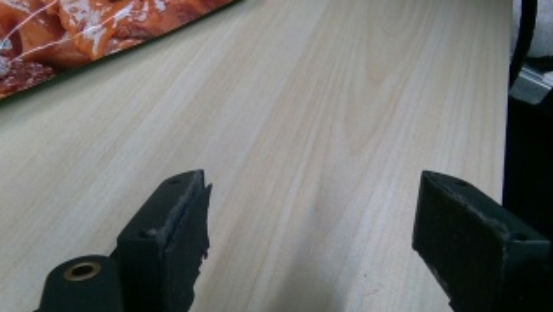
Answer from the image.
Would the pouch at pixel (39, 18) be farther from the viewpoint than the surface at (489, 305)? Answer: Yes
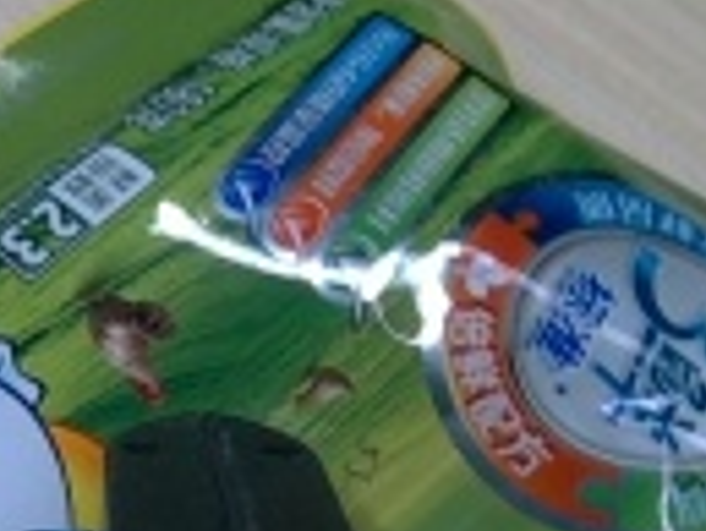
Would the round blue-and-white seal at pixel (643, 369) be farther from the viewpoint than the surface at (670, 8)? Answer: No
